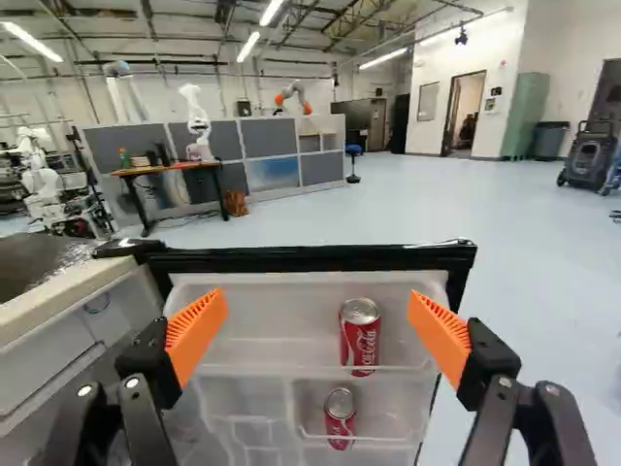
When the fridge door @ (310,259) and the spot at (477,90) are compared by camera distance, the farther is the spot at (477,90).
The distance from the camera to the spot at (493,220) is 2.46 m.
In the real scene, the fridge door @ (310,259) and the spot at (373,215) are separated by 2.66 m, point to point.
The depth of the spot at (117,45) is 5.56 m.
